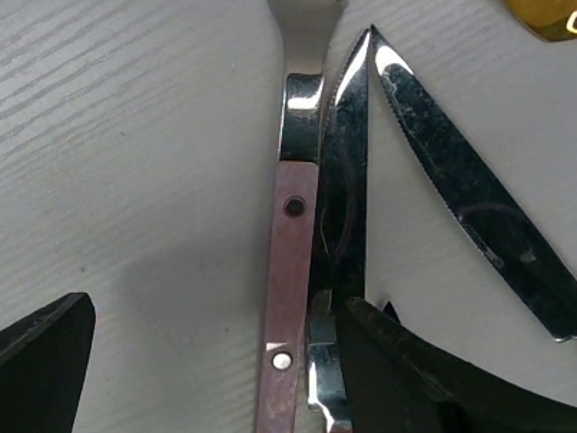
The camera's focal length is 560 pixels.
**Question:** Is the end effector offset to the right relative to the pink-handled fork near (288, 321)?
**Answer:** No.

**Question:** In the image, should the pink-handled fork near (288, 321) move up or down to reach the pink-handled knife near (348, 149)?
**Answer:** up

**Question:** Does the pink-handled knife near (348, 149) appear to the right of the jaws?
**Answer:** Yes.

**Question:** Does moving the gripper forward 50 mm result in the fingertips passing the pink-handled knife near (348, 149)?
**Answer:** Yes.

